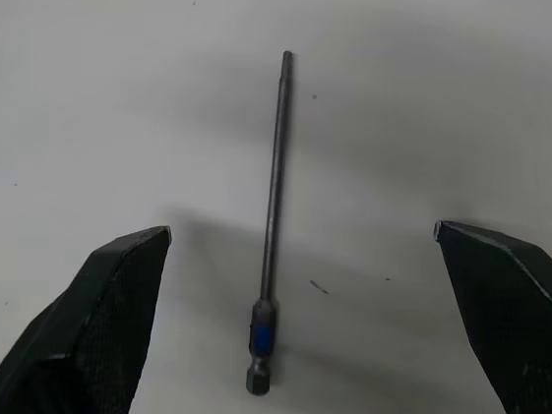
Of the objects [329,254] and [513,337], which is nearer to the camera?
[513,337]

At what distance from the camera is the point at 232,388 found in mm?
125

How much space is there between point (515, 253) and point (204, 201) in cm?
8.7

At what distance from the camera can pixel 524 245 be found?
0.077 m

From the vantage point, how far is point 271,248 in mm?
120

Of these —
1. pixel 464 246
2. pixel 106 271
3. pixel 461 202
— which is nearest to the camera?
pixel 106 271

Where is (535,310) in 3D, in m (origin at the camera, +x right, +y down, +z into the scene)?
(0.044, 0.018, 0.067)

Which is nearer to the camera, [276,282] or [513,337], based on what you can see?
[513,337]

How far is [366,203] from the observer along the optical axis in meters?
0.117

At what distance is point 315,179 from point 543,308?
68mm

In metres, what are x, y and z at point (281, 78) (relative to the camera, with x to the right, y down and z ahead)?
(0.002, -0.039, 0.117)

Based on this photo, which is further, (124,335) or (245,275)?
(245,275)

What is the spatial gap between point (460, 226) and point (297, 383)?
6.8 centimetres

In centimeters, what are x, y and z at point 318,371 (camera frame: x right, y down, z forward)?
(1.3, 5.1, 12.1)

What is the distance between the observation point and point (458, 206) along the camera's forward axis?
0.369 ft

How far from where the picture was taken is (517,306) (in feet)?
0.233

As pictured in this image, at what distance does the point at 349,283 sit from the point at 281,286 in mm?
21

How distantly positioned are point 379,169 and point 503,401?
6.5cm

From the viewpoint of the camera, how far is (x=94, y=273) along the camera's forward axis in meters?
0.069

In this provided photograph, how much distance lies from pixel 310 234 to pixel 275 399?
5.4 cm

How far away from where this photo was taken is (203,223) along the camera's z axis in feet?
0.415

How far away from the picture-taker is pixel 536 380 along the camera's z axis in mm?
66

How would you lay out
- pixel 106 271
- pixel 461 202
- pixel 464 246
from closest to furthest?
pixel 106 271 < pixel 464 246 < pixel 461 202
